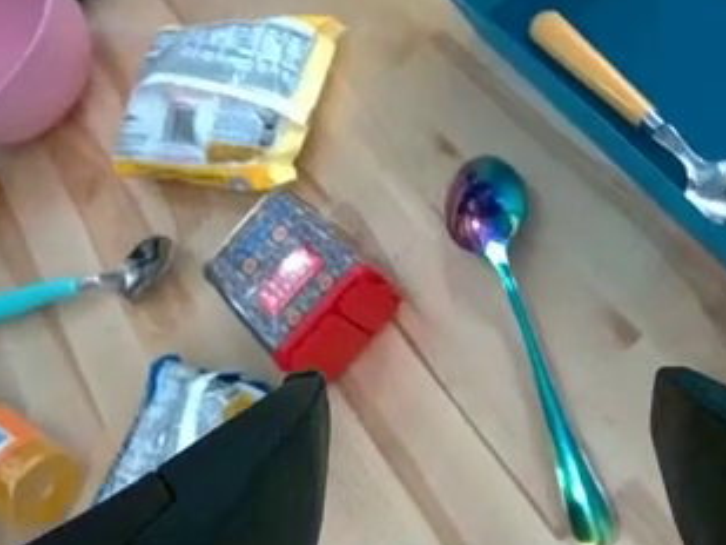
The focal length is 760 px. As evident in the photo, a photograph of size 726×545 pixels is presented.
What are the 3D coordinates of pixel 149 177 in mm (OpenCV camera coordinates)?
(-140, -63, 528)

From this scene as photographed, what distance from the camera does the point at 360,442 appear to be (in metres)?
0.38

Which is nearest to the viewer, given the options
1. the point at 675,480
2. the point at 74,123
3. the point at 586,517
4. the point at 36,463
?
the point at 675,480

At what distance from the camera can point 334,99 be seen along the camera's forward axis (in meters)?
0.47

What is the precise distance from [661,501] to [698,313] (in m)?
0.08

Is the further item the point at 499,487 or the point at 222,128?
the point at 222,128

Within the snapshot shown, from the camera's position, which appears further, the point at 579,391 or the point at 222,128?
the point at 222,128

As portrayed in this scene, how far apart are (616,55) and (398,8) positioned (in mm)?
148

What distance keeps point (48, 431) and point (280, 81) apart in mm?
256

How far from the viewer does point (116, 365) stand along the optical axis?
1.578 ft

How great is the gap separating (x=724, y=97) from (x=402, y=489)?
0.797 feet

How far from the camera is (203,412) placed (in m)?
0.39

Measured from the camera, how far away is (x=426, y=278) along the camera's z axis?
39.9cm

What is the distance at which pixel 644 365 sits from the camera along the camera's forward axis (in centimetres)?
32.9

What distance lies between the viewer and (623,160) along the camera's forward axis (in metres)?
0.35

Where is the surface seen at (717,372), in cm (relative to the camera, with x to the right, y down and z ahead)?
(15.1, 4.2, 31.3)

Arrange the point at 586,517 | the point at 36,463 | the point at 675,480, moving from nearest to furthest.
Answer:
the point at 675,480 → the point at 586,517 → the point at 36,463

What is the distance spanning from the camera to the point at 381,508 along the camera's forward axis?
365mm

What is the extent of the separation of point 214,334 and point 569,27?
0.855 ft

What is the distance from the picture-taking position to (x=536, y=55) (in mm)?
415

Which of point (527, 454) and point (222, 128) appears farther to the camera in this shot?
point (222, 128)

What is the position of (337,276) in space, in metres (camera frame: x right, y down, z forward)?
(-0.011, 0.002, 0.370)

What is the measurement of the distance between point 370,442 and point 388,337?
5.4cm
